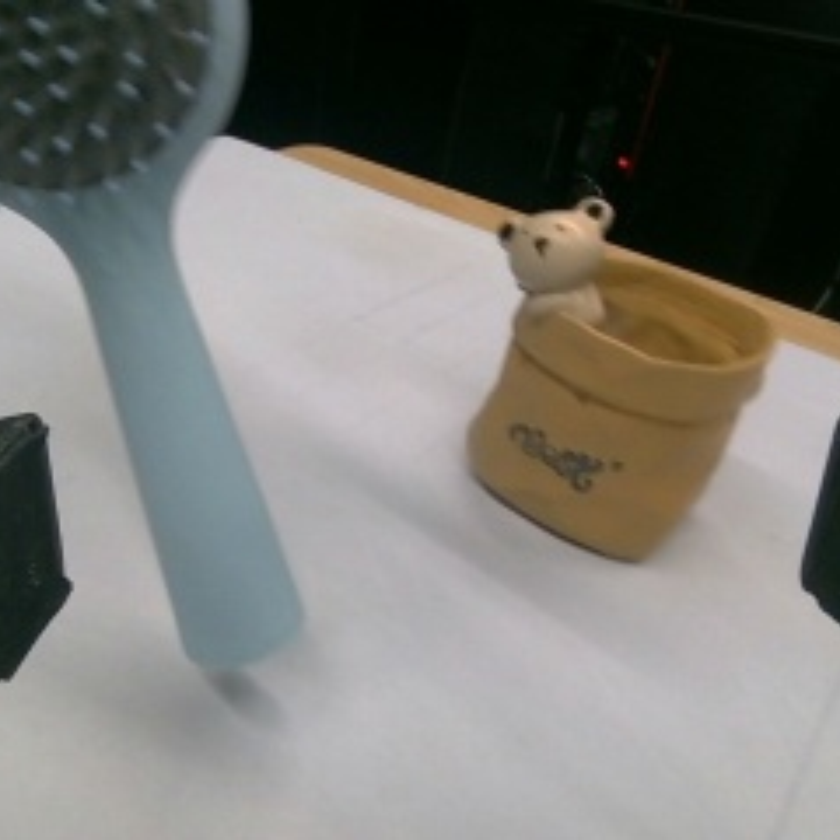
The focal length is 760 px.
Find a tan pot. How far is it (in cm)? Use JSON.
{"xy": [614, 435], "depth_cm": 22.7}
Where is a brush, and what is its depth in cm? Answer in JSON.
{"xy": [155, 400], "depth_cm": 16.3}
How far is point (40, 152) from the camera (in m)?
0.141
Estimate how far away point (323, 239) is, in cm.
45.9
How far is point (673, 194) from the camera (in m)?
1.747
